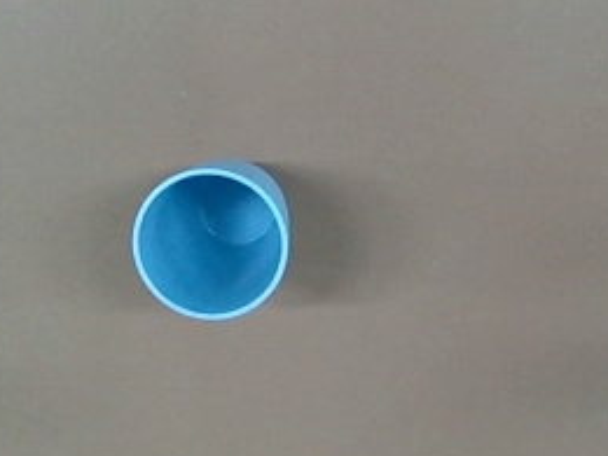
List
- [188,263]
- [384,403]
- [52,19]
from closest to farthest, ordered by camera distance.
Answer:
[188,263]
[52,19]
[384,403]

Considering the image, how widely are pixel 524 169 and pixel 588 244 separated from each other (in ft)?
0.204

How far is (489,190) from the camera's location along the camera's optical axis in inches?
21.66

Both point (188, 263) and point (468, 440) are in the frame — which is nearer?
point (188, 263)

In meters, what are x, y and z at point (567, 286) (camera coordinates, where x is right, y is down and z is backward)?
(0.165, 0.037, -0.560)

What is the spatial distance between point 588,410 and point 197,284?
269 millimetres

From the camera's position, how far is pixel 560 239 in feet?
1.817

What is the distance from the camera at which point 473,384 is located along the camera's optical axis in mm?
579

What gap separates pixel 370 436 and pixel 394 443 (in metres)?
0.016

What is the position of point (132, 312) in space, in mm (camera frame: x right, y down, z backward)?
(-109, 54, -584)

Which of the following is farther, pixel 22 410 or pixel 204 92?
pixel 22 410

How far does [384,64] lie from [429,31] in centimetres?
3.2

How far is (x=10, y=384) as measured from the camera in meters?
0.601

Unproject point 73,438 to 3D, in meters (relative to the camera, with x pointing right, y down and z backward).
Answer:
(-0.152, 0.139, -0.606)

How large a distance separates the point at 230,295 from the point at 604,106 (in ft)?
0.817

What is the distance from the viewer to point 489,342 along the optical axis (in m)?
0.571

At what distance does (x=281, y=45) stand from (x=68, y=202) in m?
0.165

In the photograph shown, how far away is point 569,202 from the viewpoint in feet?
1.798

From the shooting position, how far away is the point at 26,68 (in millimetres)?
553

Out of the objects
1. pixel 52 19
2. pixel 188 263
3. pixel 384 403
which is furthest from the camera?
pixel 384 403

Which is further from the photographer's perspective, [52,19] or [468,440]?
[468,440]

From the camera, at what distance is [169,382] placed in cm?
59.3

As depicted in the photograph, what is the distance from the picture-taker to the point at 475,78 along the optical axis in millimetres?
535
